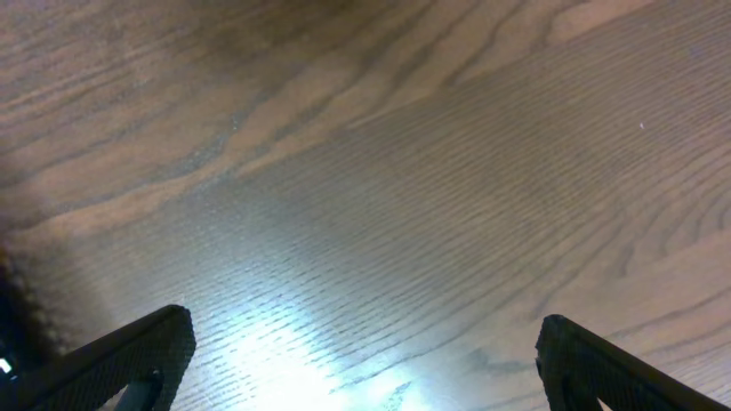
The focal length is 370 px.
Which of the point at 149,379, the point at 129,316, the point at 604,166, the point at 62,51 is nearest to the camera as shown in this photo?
the point at 149,379

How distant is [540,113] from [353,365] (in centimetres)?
21.5

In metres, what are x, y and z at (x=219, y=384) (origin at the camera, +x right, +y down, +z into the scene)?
(-0.095, 0.121, 0.246)

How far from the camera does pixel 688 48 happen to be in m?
0.257

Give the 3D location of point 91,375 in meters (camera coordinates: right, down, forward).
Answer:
(-0.048, 0.030, 0.065)

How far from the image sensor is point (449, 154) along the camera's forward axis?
0.804 ft

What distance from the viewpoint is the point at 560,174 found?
25.7 cm

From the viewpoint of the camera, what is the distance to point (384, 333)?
25.7cm

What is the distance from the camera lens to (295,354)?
0.821ft

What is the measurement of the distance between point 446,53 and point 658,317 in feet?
0.852

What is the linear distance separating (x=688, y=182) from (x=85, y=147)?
0.408 metres

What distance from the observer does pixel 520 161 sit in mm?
252

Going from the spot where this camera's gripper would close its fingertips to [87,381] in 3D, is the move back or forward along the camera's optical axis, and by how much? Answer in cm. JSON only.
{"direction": "back", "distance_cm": 3.1}

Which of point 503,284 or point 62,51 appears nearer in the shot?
point 62,51

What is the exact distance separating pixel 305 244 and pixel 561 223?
18.0cm

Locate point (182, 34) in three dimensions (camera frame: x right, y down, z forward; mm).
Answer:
(-105, -99, 214)

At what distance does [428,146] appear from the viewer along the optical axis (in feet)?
0.796

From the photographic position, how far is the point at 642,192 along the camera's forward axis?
26.7cm

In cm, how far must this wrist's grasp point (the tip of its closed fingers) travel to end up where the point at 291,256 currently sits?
15.3

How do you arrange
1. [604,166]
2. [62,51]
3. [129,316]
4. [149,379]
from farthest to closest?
[604,166]
[129,316]
[62,51]
[149,379]

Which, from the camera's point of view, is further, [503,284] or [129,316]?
[503,284]

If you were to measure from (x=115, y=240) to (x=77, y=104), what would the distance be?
0.082 meters

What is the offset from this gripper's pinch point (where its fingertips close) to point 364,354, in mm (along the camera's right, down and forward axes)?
(2, 70, 162)

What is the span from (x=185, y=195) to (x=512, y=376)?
10.33 inches

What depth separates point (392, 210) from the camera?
0.245m

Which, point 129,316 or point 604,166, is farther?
point 604,166

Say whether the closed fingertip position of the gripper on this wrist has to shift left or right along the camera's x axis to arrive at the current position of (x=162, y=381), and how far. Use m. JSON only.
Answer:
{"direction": "left", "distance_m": 0.046}
